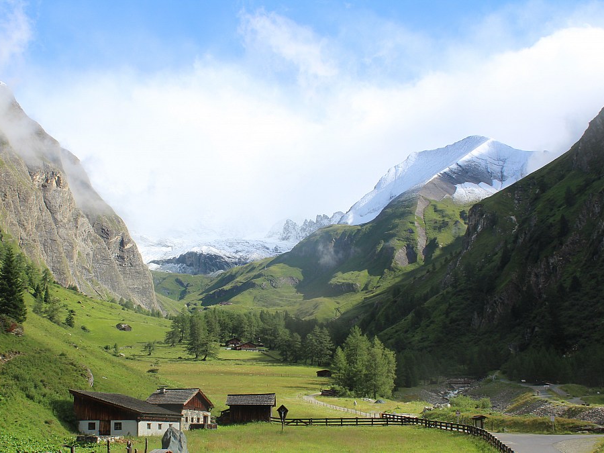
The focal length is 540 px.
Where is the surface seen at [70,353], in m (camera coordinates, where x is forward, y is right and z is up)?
(69.47, -30.55, -16.74)

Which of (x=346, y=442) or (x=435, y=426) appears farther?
(x=435, y=426)

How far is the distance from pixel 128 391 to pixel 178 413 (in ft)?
37.9

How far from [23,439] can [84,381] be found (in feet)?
64.9

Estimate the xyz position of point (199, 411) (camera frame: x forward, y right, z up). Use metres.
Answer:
(72.54, -13.95, -25.07)

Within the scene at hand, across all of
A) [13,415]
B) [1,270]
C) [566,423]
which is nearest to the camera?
[13,415]

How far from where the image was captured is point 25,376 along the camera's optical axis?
5424cm

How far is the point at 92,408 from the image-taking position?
179ft

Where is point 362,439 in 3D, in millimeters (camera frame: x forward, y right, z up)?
(56452, 6177, -22154)

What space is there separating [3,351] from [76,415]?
11198mm

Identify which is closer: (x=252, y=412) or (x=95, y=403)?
(x=95, y=403)

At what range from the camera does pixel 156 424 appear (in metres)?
59.1

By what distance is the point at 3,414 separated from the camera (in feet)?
153

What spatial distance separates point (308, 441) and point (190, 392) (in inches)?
851

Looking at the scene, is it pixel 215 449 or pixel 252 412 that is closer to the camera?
pixel 215 449

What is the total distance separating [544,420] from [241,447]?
119 feet

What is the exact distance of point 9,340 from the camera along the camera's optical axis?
2349 inches

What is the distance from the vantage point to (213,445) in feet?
165

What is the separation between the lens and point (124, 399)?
194ft

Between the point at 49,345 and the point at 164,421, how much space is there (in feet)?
60.9

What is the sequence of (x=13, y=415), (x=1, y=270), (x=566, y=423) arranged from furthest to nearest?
(x=1, y=270) > (x=566, y=423) > (x=13, y=415)

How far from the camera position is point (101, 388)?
6635 centimetres

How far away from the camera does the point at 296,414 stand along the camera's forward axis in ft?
259
